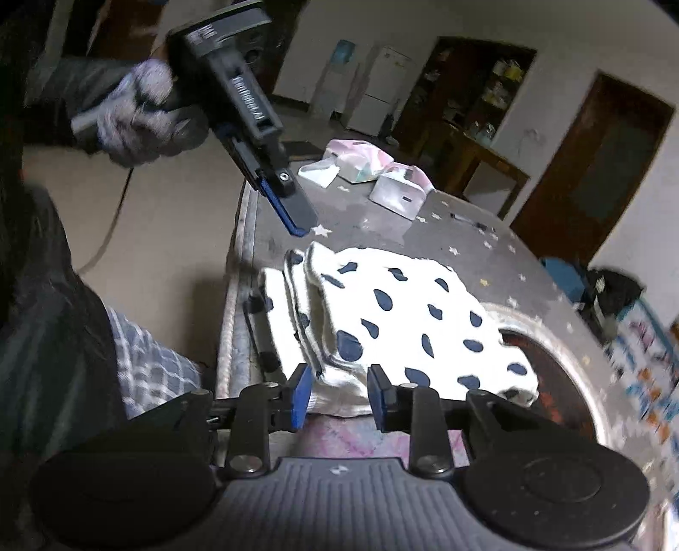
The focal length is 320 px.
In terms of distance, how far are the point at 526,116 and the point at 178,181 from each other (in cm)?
302.2

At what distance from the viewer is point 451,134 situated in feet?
7.740

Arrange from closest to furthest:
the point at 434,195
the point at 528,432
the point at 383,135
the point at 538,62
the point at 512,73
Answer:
1. the point at 528,432
2. the point at 434,195
3. the point at 538,62
4. the point at 512,73
5. the point at 383,135

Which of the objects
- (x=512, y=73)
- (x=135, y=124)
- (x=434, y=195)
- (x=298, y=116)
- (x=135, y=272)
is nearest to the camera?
(x=135, y=124)

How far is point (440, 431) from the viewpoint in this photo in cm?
6.7

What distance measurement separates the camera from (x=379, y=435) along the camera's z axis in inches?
7.97

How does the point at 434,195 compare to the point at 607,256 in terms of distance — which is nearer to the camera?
the point at 434,195

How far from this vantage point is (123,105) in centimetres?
16.8

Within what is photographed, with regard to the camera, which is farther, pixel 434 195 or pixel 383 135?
pixel 383 135

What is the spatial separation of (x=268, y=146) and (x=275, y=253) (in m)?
0.148

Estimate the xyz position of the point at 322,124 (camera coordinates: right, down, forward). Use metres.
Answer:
(-0.232, -2.079, 4.027)

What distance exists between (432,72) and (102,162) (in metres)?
4.457

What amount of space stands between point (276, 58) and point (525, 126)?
345.8 cm

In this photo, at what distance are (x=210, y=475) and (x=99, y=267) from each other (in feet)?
4.291

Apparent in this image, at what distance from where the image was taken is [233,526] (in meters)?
0.035

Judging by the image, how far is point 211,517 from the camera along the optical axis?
3.6 centimetres

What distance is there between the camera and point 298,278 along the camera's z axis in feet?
0.724

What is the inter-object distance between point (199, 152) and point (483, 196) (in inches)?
102.58

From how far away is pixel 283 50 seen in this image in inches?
146.53

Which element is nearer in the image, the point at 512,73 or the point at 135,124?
the point at 135,124

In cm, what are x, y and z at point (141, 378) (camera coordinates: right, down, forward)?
(-17.7, 8.9, 23.3)

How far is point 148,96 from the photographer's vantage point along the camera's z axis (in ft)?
0.563

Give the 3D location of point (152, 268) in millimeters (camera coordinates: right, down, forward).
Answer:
(-731, -36, 1091)
